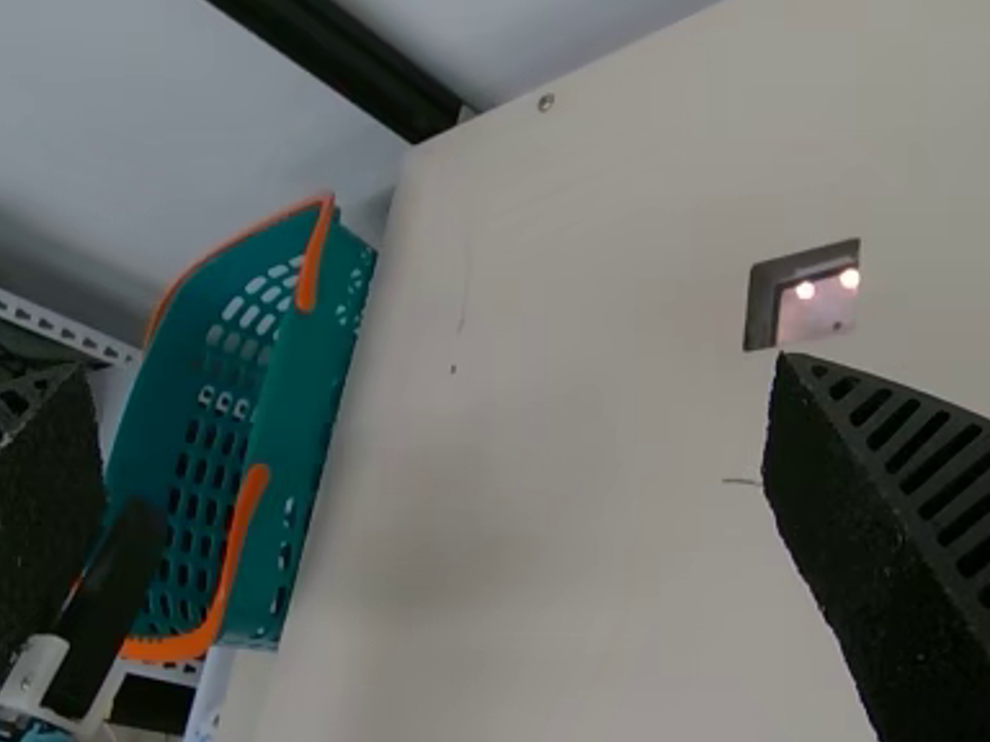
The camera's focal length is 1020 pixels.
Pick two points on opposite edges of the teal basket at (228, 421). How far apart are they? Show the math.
Real span ~ 38.7 cm
Edge pixels: (165, 664), (279, 214)
Apparent span = sqrt((279 - 165)**2 + (664 - 214)**2) = 464 px
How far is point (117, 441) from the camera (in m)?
0.907
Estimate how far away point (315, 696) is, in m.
0.667
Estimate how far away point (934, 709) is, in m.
0.083
